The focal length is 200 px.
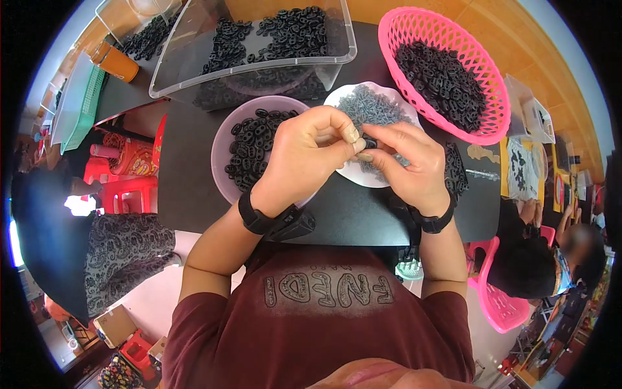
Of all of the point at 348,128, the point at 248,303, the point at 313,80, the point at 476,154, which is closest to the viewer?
the point at 348,128

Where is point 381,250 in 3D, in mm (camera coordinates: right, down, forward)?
(160, 123, 451)

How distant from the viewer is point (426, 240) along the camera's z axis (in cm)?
28.5

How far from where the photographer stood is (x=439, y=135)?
0.313 metres

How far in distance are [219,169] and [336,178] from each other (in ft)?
0.629

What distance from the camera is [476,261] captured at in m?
0.672

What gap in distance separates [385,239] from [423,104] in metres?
0.227

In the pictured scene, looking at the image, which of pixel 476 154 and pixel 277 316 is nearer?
pixel 277 316

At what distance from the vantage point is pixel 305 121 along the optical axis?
0.176m

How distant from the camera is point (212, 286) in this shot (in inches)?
10.04

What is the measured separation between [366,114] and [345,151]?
150mm

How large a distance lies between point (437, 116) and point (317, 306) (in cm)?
29.8

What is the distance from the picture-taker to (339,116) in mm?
180

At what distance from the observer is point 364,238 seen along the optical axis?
1.077 ft

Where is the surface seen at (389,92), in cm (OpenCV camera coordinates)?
(13.0, -19.0, 29.6)

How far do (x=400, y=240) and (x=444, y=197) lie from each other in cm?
14.1

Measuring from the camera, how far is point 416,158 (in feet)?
0.593

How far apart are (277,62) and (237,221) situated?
0.627 feet

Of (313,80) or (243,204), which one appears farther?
(313,80)

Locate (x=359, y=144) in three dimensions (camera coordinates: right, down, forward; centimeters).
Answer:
(4.8, -6.0, 20.7)

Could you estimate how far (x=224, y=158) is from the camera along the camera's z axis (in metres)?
0.298

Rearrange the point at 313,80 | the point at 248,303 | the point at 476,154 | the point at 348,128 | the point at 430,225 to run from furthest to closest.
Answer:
1. the point at 476,154
2. the point at 313,80
3. the point at 430,225
4. the point at 248,303
5. the point at 348,128

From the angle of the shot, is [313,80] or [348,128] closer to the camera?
[348,128]
